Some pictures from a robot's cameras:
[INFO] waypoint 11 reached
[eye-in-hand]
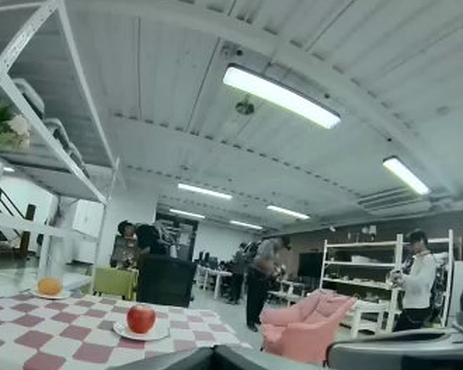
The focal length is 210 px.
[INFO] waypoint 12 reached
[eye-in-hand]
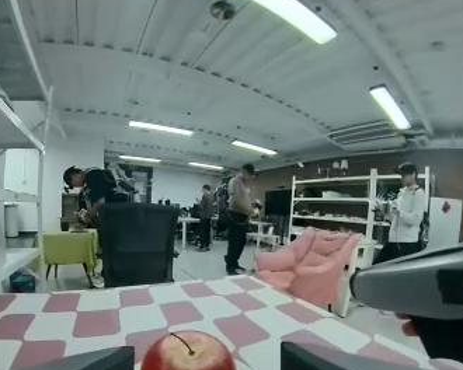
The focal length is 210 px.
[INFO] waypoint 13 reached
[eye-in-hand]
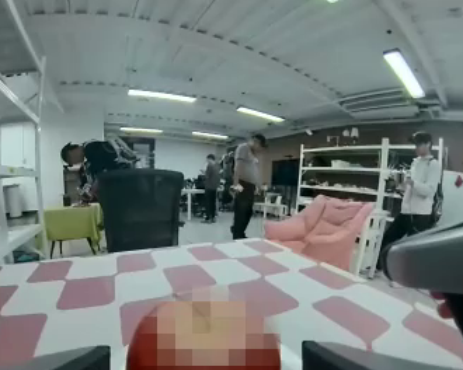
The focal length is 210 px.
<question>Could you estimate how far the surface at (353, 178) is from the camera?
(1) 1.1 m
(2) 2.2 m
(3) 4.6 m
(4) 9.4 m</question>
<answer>(3)</answer>
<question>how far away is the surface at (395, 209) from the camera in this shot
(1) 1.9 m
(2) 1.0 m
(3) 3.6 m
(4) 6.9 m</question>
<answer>(3)</answer>
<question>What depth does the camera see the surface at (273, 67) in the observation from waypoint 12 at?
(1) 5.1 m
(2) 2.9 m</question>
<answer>(2)</answer>
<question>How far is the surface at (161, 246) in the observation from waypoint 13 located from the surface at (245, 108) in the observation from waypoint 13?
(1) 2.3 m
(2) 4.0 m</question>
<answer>(2)</answer>
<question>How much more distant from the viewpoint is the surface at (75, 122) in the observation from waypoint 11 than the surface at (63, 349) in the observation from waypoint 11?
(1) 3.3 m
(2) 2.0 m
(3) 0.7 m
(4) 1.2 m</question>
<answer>(4)</answer>
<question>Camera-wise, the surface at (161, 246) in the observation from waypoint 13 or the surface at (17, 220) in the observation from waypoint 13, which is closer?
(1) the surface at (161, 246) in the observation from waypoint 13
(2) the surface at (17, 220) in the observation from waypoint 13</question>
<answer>(1)</answer>
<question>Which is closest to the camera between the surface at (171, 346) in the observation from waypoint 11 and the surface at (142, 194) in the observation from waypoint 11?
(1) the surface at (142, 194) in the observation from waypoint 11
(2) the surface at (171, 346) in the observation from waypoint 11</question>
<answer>(2)</answer>
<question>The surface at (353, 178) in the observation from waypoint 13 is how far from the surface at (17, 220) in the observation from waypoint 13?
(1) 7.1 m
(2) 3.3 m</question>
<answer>(1)</answer>
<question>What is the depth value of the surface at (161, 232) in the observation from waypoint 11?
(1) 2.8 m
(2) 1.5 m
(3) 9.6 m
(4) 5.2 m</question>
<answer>(1)</answer>
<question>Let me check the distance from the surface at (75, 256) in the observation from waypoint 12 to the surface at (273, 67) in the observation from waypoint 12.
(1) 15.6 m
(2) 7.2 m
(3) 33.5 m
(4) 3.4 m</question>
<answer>(4)</answer>
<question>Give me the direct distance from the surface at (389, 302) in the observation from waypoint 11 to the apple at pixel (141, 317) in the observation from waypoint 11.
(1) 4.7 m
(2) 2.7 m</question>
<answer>(1)</answer>
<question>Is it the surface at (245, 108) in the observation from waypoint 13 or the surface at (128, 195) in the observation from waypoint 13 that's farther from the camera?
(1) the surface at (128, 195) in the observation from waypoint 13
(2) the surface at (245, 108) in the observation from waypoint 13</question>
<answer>(2)</answer>
